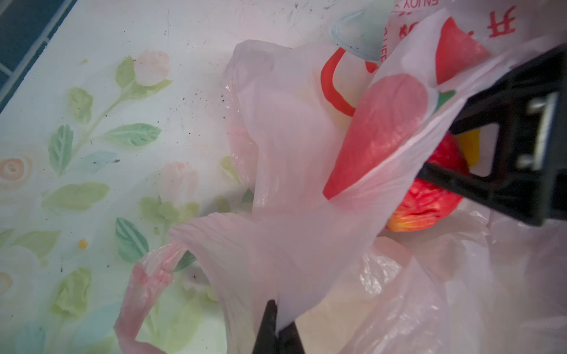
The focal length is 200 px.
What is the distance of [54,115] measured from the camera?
20.2 centimetres

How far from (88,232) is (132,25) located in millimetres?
227

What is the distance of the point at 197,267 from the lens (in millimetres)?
185

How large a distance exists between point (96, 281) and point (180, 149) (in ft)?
0.435

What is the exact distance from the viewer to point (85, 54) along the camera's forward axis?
0.222 meters

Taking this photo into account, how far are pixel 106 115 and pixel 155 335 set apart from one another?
0.208 m

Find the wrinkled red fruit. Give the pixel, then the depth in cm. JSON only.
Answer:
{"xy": [430, 199], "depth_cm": 11.9}

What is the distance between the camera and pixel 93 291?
17.2 cm

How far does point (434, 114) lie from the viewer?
0.306 ft

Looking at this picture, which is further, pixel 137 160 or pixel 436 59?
pixel 137 160

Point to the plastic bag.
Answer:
(291, 171)

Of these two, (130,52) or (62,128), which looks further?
(130,52)

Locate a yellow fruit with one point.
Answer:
(469, 147)

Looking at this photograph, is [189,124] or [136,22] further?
[136,22]

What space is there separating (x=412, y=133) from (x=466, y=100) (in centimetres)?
2.3

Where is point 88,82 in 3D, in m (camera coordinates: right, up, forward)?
(-0.203, 0.112, 0.214)

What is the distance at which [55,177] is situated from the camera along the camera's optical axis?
0.620ft

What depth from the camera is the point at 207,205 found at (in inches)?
7.82

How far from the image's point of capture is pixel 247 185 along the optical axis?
0.207m

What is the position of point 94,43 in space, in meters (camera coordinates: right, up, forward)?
(-0.206, 0.160, 0.226)
